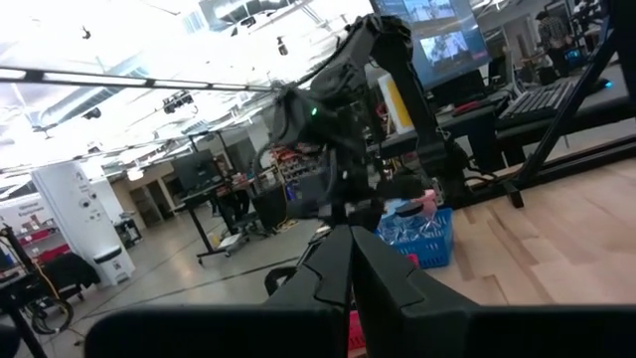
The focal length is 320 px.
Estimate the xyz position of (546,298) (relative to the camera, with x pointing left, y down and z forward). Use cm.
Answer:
(-24.4, 12.7, 34.5)

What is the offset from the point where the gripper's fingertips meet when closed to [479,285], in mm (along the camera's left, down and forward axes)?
(-194, 115, 303)

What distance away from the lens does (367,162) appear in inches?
16.93

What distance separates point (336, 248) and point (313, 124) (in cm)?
32.2

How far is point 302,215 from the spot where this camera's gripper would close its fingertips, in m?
0.356

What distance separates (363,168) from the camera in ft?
1.391

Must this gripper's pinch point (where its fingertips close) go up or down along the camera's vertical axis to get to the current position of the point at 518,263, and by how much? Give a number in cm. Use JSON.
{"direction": "down", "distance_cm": 8.9}

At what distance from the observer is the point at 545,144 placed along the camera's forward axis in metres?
0.621

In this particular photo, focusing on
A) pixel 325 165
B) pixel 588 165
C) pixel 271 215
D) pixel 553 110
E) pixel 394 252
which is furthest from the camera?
pixel 271 215

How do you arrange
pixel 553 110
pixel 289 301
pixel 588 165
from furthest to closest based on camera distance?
pixel 553 110 > pixel 588 165 > pixel 289 301

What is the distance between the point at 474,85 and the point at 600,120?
463 mm

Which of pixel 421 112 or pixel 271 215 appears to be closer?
pixel 421 112

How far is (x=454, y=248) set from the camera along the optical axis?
527 millimetres

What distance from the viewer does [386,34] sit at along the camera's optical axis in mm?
609

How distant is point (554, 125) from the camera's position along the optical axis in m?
0.608

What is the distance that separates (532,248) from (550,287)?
0.312 feet

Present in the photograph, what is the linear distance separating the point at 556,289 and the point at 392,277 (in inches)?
15.27

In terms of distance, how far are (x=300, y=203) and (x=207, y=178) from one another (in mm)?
3366

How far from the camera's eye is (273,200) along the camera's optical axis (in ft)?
12.008

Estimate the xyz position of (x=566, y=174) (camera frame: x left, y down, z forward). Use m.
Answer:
(-0.468, -0.014, 0.605)

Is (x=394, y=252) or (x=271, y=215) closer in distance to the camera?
(x=394, y=252)

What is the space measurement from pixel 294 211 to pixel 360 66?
8.92 inches

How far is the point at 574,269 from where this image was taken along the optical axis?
0.369 m

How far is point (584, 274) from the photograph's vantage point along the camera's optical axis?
0.355 meters

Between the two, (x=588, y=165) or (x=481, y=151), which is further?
(x=481, y=151)

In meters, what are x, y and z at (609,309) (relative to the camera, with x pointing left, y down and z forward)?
(-0.032, 0.014, 0.035)

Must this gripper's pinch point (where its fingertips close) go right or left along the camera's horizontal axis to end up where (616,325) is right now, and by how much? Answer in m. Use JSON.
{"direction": "right", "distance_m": 0.022}
